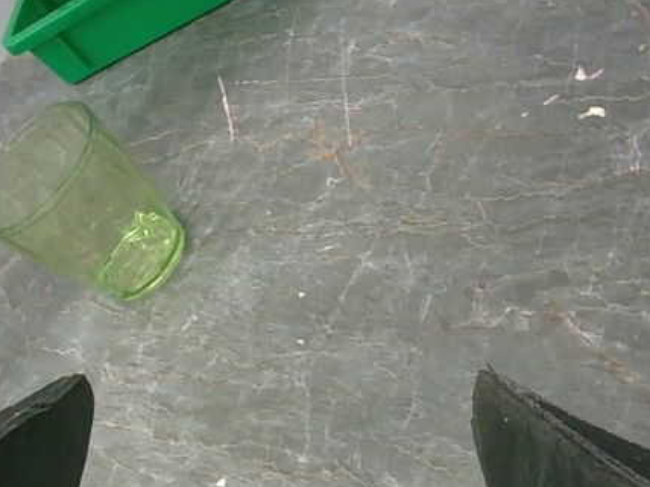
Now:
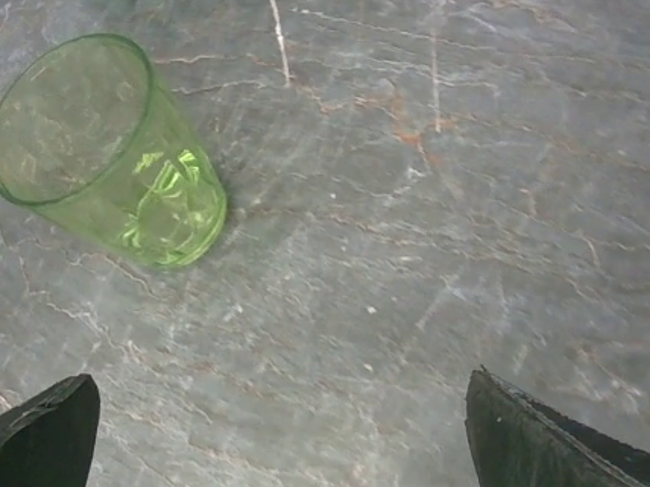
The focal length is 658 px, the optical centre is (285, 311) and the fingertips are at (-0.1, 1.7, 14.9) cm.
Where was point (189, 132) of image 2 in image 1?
[138, 174]
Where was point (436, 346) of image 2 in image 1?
[355, 312]
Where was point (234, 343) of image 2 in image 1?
[190, 346]
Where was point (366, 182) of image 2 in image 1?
[295, 196]
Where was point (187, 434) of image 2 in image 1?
[152, 430]
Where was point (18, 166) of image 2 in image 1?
out of view
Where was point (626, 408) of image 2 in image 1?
[518, 328]
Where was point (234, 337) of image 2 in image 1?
[190, 341]
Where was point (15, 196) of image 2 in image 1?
out of view
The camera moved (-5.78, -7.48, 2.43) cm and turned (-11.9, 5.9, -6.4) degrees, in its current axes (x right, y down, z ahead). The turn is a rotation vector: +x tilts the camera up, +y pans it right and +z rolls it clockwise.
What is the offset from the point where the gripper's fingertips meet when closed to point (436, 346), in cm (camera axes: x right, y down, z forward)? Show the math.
Match in image 1: (355, 312)
Lens distortion: small
Without the rotation = (355, 312) rotated by (11.9, -5.9, 6.4) degrees = (295, 178)
Parallax in y = 178 − 346 = -168 px
Pixels from centre = 178 − 311 = -133 px
Depth = (focal length × move down − pixels from centre × move ahead) ÷ parallax = (658 × (-7.48) − (-133) × 2.43) ÷ (-168) = (-4921.84 − (-323.19)) ÷ (-168) = -4598.65 ÷ (-168) = 27.4 cm
Right of the camera = (x − centre x) × depth ÷ focal length = (436 − 285) × 27.4 ÷ 658 = 6.3 cm
Down from the camera = (y − centre y) × depth ÷ focal length = (346 − 311) × 27.4 ÷ 658 = 1.5 cm
Offset = (right, down, depth) − fingertips = (6.3, 1.5, 27.4) − (-0.1, 1.7, 14.9) = (6.4, -0.2, 12.5) cm
Would the fingertips close on that exact spot? no
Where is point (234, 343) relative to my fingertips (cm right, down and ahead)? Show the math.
Match in image 1: (190, 346)
Lens distortion: small
Without the rotation = (190, 346) rotated by (11.9, -5.9, 6.4) degrees = (122, 193)
Parallax in y = 193 − 343 = -150 px
Pixels from centre = 193 − 311 = -118 px
Depth = (focal length × move down − pixels from centre × move ahead) ÷ parallax = (658 × (-7.48) − (-118) × 2.43) ÷ (-150) = (-4921.84 − (-286.74)) ÷ (-150) = -4635.1 ÷ (-150) = 30.9 cm
Right of the camera = (x − centre x) × depth ÷ focal length = (234 − 285) × 30.9 ÷ 658 = -2.4 cm
Down from the camera = (y − centre y) × depth ÷ focal length = (343 − 311) × 30.9 ÷ 658 = 1.5 cm
Offset = (right, down, depth) − fingertips = (-2.4, 1.5, 30.9) − (-0.1, 1.7, 14.9) = (-2.3, -0.2, 16.0) cm
Would the fingertips close on that exact spot? no
